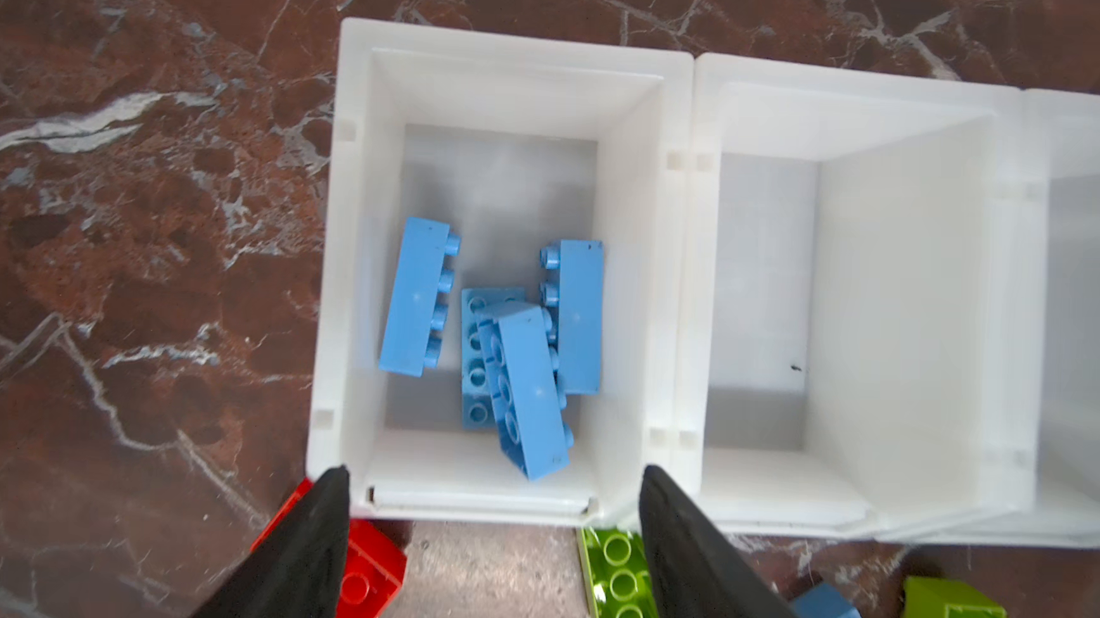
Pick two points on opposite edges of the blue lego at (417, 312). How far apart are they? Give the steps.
Actual span: about 6.3 cm
Endpoints: (406, 374), (434, 221)
Apparent span = sqrt((434 - 406)^2 + (374 - 221)^2) = 156 px
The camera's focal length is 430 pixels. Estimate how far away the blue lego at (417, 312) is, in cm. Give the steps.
Distance = focal length * actual span / apparent span = 430 * 6.3 / 156 = 17.4 cm
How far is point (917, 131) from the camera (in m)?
0.17
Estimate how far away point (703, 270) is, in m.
0.14
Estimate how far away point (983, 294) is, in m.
0.15
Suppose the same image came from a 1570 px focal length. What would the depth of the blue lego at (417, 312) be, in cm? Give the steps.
Distance = focal length * actual span / apparent span = 1570 * 6.3 / 156 = 63.4 cm
